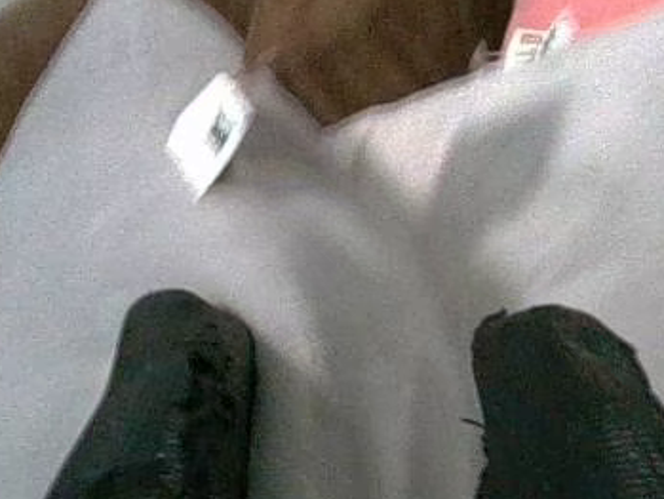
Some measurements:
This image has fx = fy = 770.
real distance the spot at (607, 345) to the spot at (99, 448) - 5.3 centimetres.
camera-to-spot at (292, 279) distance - 10.9 centimetres.
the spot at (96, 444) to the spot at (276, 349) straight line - 3.2 centimetres.
